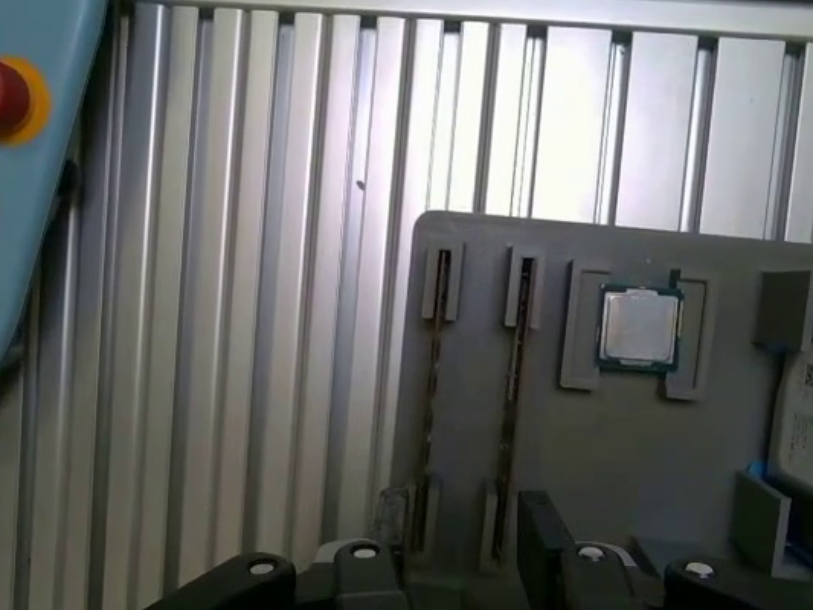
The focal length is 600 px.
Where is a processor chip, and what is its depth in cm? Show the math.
Position in the image: (638, 328)
Opposite edges: (635, 370), (643, 288)
Apparent span = √((643 - 635)² + (370 - 288)²) = 82 px
Physical span ≈ 3.6 cm
Distance = focal length × physical span / apparent span = 600 × 3.6 / 82 = 26.3 cm
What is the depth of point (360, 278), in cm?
28.9
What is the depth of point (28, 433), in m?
0.31
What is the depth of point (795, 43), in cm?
27.5
